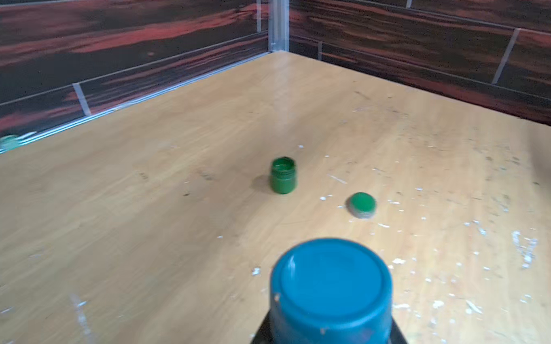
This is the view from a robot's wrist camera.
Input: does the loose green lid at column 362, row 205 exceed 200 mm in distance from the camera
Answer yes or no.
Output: Yes
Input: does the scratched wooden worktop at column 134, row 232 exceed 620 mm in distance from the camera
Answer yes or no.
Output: No
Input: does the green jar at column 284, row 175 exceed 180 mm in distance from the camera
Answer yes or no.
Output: Yes
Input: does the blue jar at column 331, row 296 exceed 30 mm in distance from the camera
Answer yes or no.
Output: Yes
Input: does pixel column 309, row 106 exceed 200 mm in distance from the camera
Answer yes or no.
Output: Yes
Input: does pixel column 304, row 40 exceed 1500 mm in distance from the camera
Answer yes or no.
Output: No
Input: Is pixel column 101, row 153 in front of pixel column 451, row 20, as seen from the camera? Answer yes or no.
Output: Yes
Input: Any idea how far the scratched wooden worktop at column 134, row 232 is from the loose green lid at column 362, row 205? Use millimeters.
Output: 248
